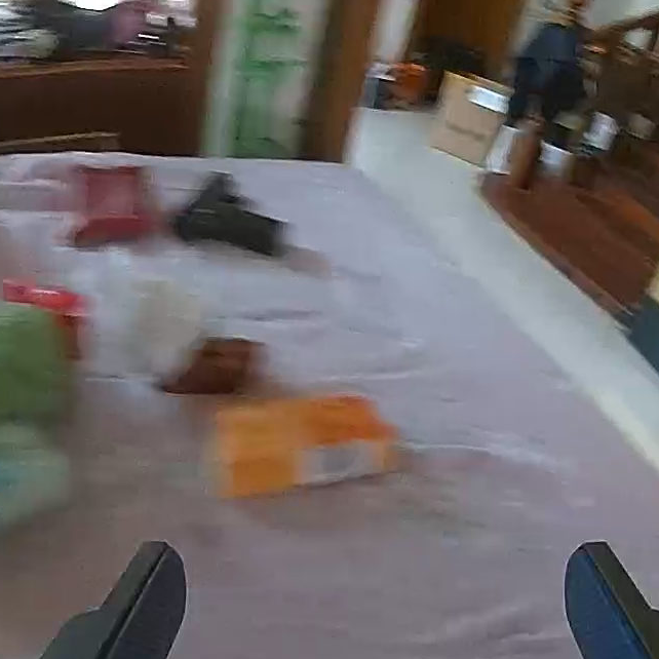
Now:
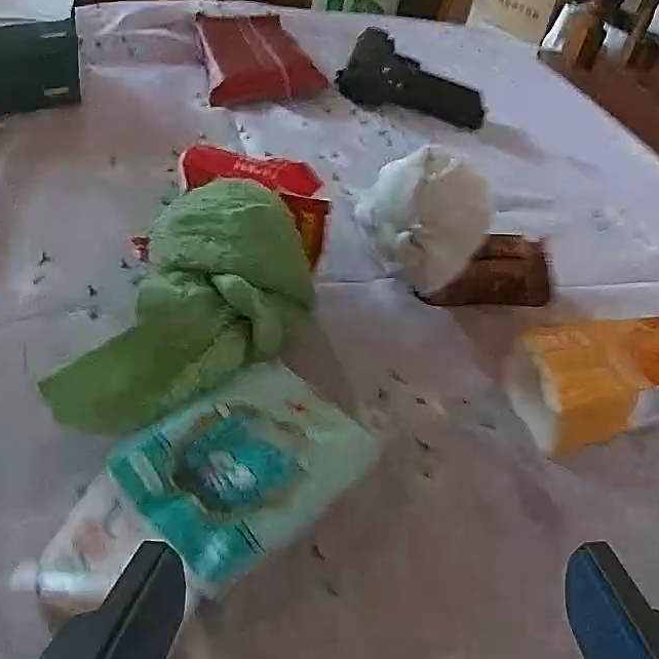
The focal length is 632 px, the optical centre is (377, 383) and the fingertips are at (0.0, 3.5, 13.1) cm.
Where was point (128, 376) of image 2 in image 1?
out of view
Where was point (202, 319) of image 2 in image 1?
out of view
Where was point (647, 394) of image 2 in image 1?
[310, 453]
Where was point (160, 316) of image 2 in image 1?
out of view
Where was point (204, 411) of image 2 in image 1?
out of view
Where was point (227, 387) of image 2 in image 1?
out of view
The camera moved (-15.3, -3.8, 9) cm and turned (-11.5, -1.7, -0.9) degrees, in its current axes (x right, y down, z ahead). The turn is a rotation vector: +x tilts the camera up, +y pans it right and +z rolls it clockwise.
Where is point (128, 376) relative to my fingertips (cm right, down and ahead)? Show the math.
In image 1: out of view, so can't triangulate
Depth by eye: about 20.5 cm
Right of the camera: about -8.5 cm
Down from the camera: about -0.3 cm
From the fingertips = (right, down, depth) - fingertips = (-8.5, -0.3, 20.5) - (0.0, 3.5, 13.1) = (-8.5, -3.8, 7.4) cm
Would the fingertips close on that exact spot? no
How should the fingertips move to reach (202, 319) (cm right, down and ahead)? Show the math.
In image 1: out of view, so can't triangulate
Depth by eye: about 21.2 cm
Right of the camera = (x - centre x) * depth / focal length = (202 - 377) * 21.2 / 632 = -5.9 cm
Down from the camera = (y - centre y) * depth / focal length = (319 - 383) * 21.2 / 632 = -2.1 cm
From the fingertips = (right, down, depth) - fingertips = (-5.9, -2.1, 21.2) - (0.0, 3.5, 13.1) = (-5.9, -5.6, 8.1) cm
Would the fingertips close on that exact spot? no
